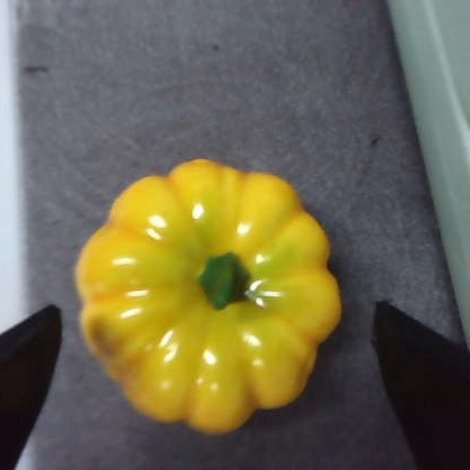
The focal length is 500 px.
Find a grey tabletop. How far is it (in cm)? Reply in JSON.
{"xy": [220, 66], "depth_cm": 21.2}
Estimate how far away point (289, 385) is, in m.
0.14
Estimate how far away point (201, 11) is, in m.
0.22
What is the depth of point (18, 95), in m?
0.20
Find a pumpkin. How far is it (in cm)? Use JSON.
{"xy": [209, 293], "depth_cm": 13.9}
